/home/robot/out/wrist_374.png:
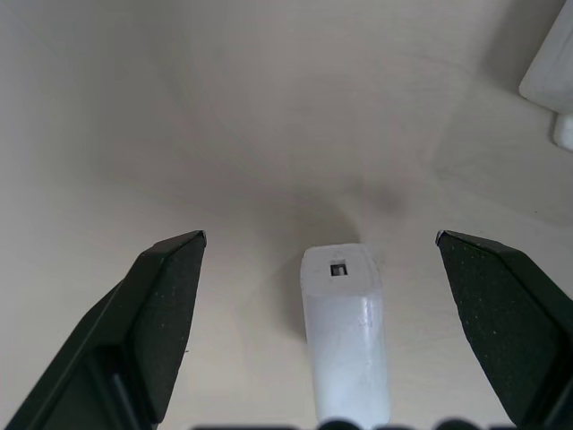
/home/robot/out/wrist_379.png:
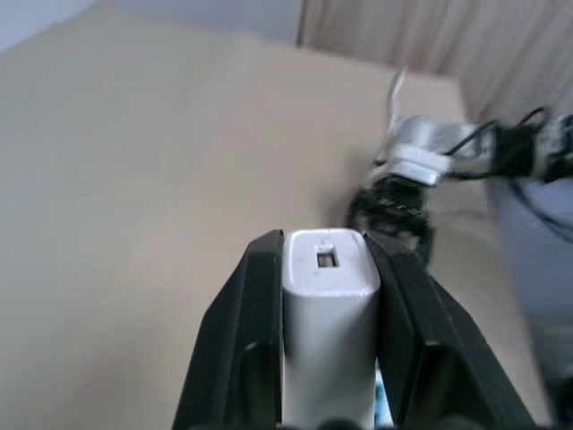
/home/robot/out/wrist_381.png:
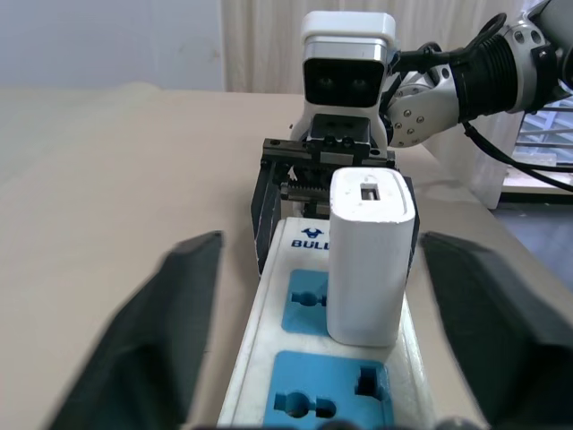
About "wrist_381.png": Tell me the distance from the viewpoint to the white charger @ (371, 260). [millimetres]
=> Around 101 mm.
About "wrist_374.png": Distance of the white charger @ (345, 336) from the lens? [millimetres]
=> About 103 mm.
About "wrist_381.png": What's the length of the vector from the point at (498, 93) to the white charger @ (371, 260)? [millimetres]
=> Roughly 226 mm.
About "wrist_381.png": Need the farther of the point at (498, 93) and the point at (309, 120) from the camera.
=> The point at (498, 93).
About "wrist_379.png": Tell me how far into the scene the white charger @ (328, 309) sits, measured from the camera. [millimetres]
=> Its depth is about 74 mm.
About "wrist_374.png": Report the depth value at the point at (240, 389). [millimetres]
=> Looks like 150 mm.
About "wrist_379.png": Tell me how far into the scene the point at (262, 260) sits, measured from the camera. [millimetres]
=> Maybe 79 mm.
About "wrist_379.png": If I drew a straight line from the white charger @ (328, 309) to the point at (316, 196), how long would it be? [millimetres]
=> They're about 356 mm apart.
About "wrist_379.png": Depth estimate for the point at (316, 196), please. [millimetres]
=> 427 mm from the camera.
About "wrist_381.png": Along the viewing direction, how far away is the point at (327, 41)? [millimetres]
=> It's roughly 169 mm from the lens.
